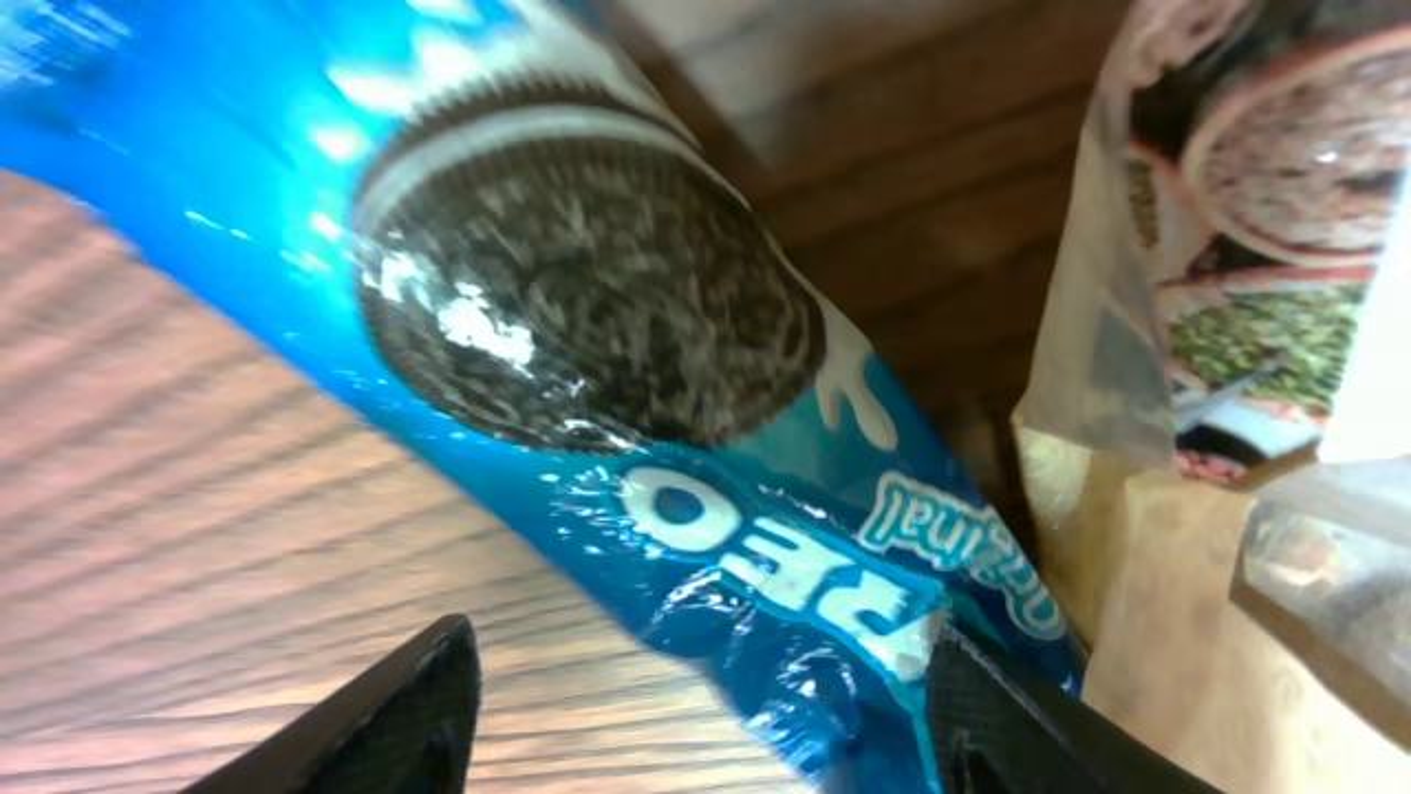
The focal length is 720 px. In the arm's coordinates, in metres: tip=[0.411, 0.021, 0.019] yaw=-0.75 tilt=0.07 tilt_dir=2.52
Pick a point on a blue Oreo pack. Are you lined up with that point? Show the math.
Blue Oreo pack: pixel (408, 175)
Spot straight below the gripper: (699, 638)
Error right in the picture ≈ -0.028 m
Error up in the picture ≈ 0.062 m
Picture right, in the arm's axes = (cos(yaw), sin(yaw)) = (cos(-0.75), sin(-0.75)) = (0.732, -0.682)
Picture up, in the arm's axes = (-sin(yaw), cos(yaw)) = (0.682, 0.732)
Move = error right × picture right + error up × picture up = -0.028 × (0.732, -0.682) + 0.062 × (0.682, 0.732) = (0.022, 0.064) m
Goal = tip + move = (0.411, 0.021) + (0.022, 0.064) = (0.433, 0.085) m
Distance to move = √(0.022² + 0.064²) = 0.068 m
Lined up (within 0.02 m)? 0.068 ≥ 0.02, so no
